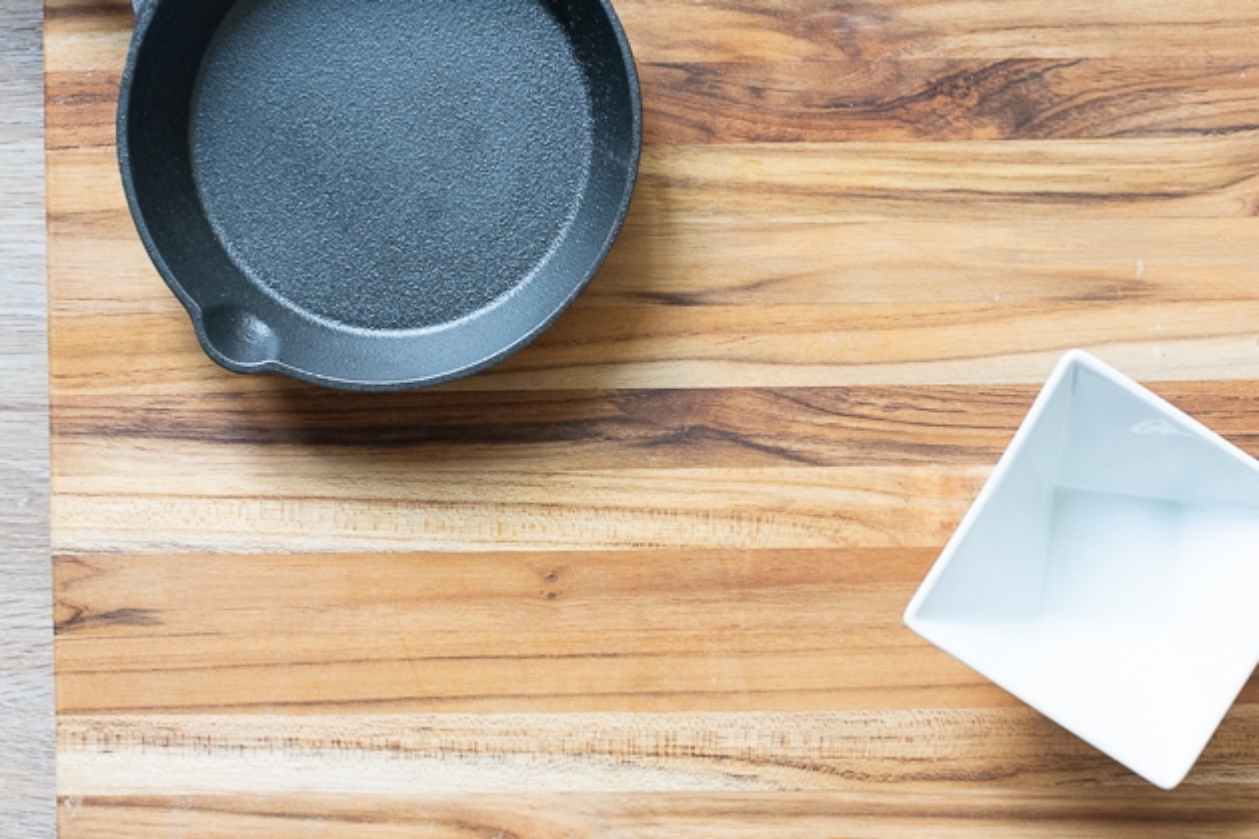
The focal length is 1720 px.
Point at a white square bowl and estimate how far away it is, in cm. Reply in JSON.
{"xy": [1123, 567], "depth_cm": 53.9}
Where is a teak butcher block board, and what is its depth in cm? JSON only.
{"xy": [827, 367], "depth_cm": 53.4}
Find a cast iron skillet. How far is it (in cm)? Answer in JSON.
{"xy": [351, 107], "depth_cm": 53.7}
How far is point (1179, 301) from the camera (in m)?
0.534
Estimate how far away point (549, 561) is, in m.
0.535
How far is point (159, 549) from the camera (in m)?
0.533
